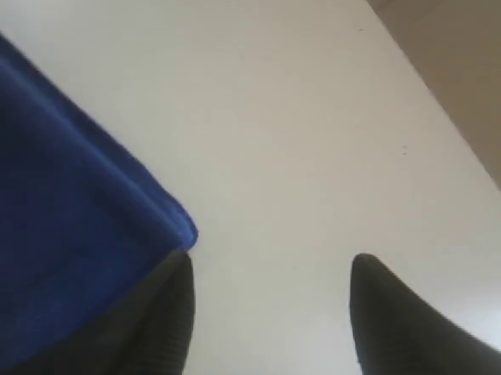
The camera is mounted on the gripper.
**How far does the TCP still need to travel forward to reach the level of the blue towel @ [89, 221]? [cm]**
7.1 centimeters

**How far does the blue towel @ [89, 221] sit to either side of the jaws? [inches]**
Left 3.2 inches

